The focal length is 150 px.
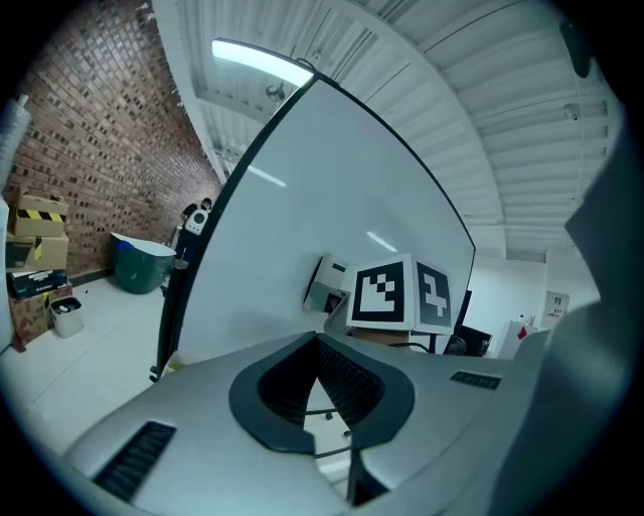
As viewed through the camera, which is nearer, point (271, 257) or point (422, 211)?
point (271, 257)

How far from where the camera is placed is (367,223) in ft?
1.22

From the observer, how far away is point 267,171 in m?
0.27

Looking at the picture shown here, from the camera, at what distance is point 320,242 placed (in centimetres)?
32.2

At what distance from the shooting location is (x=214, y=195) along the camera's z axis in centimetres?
393.4

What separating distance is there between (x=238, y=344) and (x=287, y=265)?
0.630ft

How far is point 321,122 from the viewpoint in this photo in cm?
30.5

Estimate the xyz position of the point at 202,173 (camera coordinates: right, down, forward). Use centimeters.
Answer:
(-263.4, -179.3, 268.8)

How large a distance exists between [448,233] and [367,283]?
0.68 metres

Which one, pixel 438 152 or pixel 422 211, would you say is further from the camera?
pixel 438 152

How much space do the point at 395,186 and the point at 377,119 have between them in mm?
250

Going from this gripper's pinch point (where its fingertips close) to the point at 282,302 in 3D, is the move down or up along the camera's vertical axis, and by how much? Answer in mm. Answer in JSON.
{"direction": "down", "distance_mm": 47}

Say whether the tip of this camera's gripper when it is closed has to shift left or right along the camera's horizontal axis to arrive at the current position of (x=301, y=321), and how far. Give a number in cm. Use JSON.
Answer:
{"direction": "left", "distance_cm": 4.8}

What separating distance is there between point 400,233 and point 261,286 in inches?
16.04

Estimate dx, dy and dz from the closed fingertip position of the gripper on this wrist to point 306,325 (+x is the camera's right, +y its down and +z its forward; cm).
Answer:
(-3.7, 10.6, 20.7)

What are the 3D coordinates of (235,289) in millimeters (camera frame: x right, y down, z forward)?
(-156, 68, 258)

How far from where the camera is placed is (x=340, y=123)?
1.072 feet

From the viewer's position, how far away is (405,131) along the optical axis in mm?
1272

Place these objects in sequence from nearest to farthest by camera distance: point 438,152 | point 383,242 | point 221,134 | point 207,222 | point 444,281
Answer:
point 444,281
point 207,222
point 383,242
point 438,152
point 221,134

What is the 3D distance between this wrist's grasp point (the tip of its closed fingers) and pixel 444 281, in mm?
129

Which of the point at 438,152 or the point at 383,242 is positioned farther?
the point at 438,152

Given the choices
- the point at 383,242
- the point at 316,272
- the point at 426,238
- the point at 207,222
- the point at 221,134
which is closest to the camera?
the point at 207,222

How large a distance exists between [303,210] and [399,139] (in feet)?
1.54

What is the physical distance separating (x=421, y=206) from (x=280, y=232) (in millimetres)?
490

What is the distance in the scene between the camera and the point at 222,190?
0.23 metres

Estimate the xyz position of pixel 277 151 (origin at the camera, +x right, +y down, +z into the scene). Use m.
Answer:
(-0.086, -0.206, 0.268)

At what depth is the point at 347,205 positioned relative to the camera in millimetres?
345
